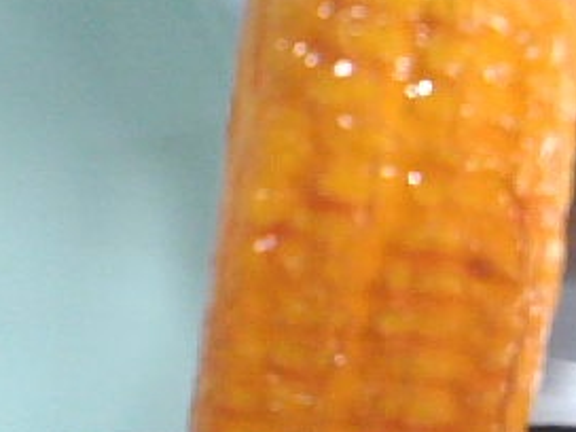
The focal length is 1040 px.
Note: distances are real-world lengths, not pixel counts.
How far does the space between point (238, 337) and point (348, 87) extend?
26mm

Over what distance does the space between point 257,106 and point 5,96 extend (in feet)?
0.408

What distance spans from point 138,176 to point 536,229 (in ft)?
0.396

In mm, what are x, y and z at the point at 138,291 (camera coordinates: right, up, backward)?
(-30, -15, -211)

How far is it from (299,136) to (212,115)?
0.102 metres

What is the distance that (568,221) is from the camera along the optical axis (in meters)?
0.164

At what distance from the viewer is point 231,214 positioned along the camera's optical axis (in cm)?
10.3

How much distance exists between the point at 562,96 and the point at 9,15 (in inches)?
5.46

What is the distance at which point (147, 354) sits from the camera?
21.2cm

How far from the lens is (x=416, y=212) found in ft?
0.316

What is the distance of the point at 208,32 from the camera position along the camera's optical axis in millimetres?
191

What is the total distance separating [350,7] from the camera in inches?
3.77

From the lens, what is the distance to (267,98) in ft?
0.327

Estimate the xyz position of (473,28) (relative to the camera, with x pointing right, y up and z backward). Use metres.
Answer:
(0.017, 0.017, -0.095)

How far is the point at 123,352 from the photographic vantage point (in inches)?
8.41

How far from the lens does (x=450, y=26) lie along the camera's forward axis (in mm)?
95

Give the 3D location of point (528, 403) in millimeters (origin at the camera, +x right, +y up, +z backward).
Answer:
(24, -19, -104)
